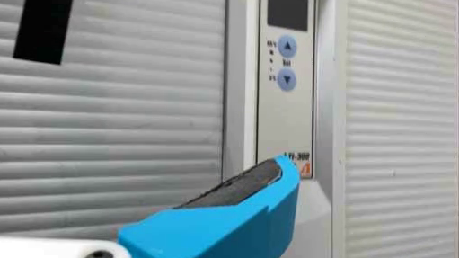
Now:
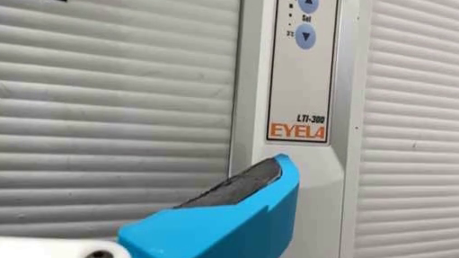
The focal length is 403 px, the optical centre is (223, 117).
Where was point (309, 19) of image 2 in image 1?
[289, 63]
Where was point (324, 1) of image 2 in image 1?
[302, 46]
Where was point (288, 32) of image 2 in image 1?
[271, 77]
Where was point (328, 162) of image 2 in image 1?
[315, 196]
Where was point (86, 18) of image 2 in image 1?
[79, 78]
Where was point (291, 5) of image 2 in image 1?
[271, 52]
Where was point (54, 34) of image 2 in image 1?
[49, 96]
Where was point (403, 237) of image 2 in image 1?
out of view
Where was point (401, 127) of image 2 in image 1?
[381, 158]
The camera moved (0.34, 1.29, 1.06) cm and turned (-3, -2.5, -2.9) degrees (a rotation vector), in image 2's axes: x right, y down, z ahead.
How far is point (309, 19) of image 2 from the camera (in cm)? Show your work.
Same point in image 1: (289, 63)
Lens distortion: small
With the camera's turn undone = (289, 63) rotated by (3, 2.5, 2.9) degrees = (311, 45)
Shift in y = 45 - 19 = 26 px
Pixels from centre = 45 - 117 = -72 px
Depth = (focal length * move down - pixels from centre * move ahead) / shift = (403 * 1.29 - (-72) * 1.06) / 26 = (519.87 - (-76.32)) / 26 = 596.19 / 26 = 22.9 cm
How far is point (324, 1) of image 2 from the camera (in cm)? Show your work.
Same point in image 1: (302, 46)
Lens distortion: small
With the camera's turn undone = (302, 46) rotated by (3, 2.5, 2.9) degrees = (325, 28)
Shift in y = 28 - 1 = 27 px
Pixels from centre = 28 - 117 = -89 px
Depth = (focal length * move down - pixels from centre * move ahead) / shift = (403 * 1.29 - (-89) * 1.06) / 27 = (519.87 - (-94.34)) / 27 = 614.21 / 27 = 22.7 cm
